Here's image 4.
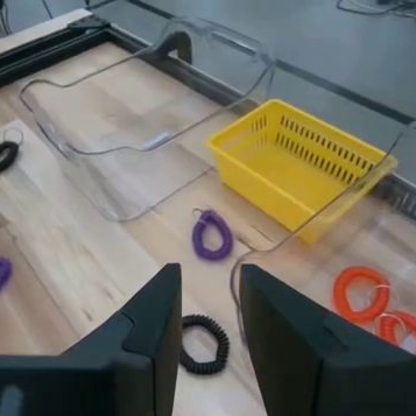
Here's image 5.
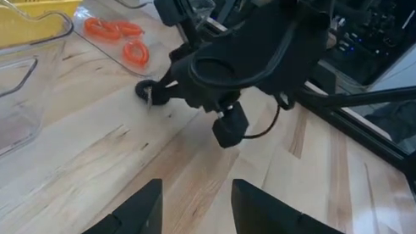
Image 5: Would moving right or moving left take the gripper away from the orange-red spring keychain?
right

